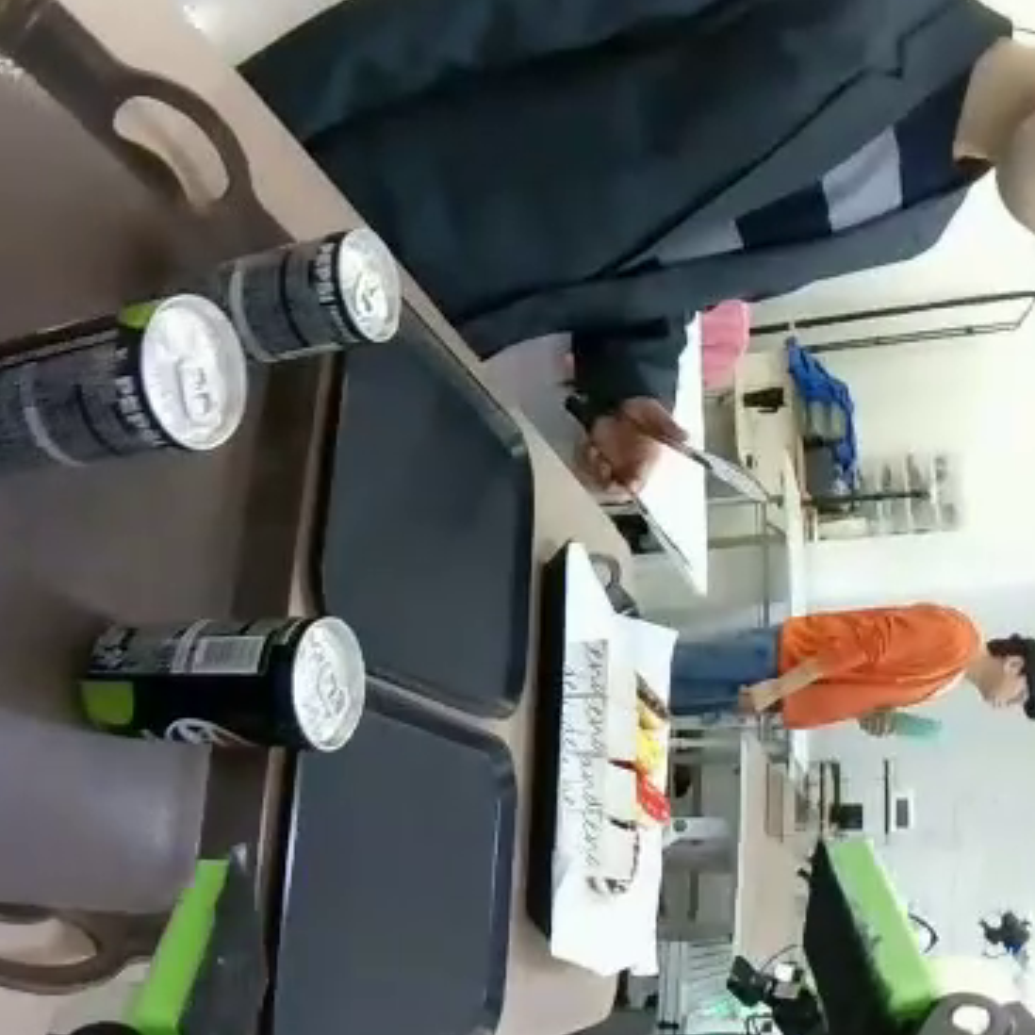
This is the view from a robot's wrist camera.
Operator: How wide is the Pepsi can located at (230, 680), for grasping purposes, in inches? Format: JSON
Robot: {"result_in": 1.7}
